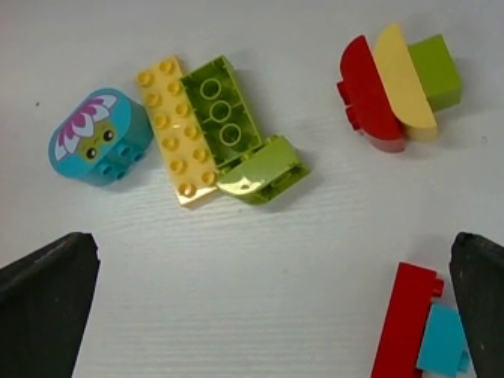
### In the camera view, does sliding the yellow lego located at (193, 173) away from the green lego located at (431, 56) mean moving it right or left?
left

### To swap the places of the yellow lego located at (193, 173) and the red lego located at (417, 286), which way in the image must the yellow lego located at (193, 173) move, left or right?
right

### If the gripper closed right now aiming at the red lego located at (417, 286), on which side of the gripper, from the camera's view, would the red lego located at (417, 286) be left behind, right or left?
right

